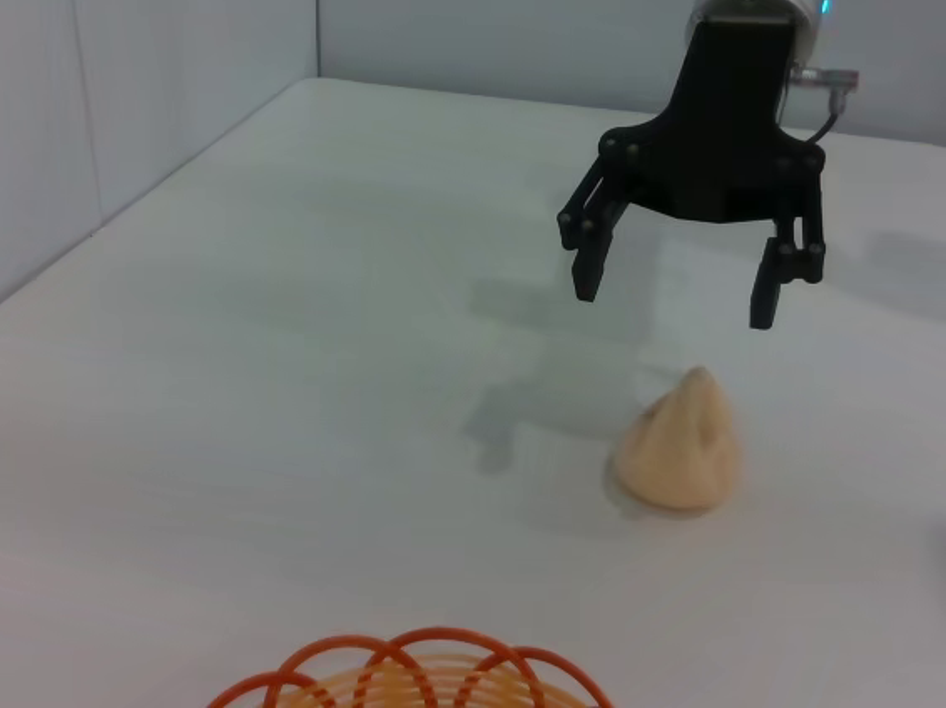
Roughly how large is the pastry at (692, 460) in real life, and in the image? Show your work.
Actual size ≈ 5.6 cm
Endpoints: (645, 409), (728, 499)
Size in the image = √((728 - 645)² + (499 - 409)²) = 122 px
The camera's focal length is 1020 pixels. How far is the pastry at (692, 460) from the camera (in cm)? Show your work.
Distance from the camera = focal length · actual size / size in the image = 1020 · 5.6 / 122 = 46.8 cm
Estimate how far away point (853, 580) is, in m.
0.43
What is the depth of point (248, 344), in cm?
57.0
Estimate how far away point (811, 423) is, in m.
0.53
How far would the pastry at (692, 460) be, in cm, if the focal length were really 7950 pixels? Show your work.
Distance from the camera = focal length · actual size / size in the image = 7950 · 5.6 / 122 = 364.9 cm
